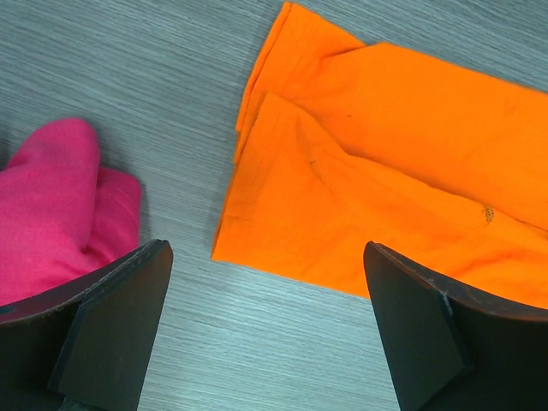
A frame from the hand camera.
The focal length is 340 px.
sensor-to-spot at (20, 292) distance: 213 millimeters
sensor-to-spot at (461, 149) distance: 256 millimeters
sensor-to-spot at (173, 235) distance: 246 millimeters
sensor-to-spot at (318, 119) distance: 232 millimeters
sensor-to-spot at (244, 69) distance: 235 millimeters
